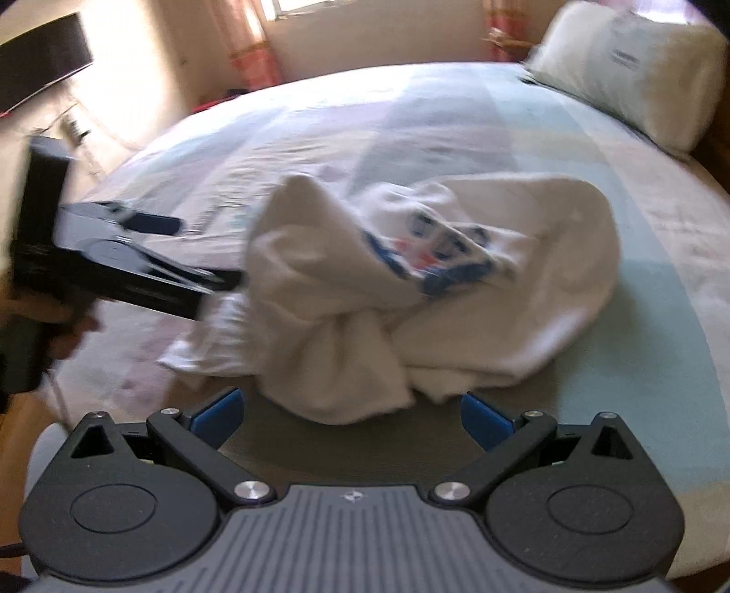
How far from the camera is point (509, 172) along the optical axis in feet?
1.389

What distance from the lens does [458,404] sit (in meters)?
0.233

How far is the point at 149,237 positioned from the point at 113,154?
6.137ft

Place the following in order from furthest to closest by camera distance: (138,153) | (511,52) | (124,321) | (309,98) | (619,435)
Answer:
(511,52), (138,153), (309,98), (124,321), (619,435)

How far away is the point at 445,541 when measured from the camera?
0.144 ft

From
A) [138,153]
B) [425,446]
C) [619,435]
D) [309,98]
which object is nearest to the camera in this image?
[619,435]

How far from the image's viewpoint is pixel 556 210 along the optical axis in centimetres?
27.3

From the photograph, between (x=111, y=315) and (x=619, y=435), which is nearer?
(x=619, y=435)

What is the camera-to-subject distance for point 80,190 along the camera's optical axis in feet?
4.744

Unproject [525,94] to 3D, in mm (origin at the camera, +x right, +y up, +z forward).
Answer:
(459, 596, 695)

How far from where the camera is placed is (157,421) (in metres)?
0.078

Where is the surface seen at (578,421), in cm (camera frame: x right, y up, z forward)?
(16.1, -7.8, 19.9)

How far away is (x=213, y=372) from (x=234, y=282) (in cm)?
9.0

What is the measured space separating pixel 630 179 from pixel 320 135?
60.4 centimetres

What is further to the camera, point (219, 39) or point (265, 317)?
point (219, 39)

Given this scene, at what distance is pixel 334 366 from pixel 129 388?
250 millimetres

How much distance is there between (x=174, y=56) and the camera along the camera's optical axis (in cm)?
182.5

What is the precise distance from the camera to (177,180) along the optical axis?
690mm

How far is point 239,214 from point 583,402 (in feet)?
1.652

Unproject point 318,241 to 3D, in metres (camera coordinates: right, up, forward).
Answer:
(-0.024, 0.046, 0.211)

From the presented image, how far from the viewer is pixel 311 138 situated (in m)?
0.651

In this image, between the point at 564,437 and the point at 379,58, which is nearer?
the point at 564,437

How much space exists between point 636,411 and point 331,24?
2.803 m
